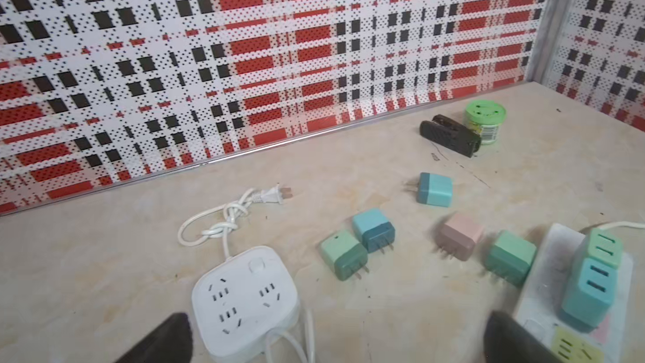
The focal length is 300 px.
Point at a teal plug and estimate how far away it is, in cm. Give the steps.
Position in the image: (435, 186)
Edge pixels: (418, 187), (452, 192)
Apparent span = sqrt((452 - 418)^2 + (192 - 187)^2) = 34 px
Real span ≈ 4.6 cm
Depth = focal length * real span / apparent span = 300 * 4.6 / 34 = 40.6 cm
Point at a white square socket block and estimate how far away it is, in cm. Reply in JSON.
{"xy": [243, 295], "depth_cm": 31.4}
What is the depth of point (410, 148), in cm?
54.8
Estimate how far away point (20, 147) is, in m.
0.47
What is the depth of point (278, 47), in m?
0.55
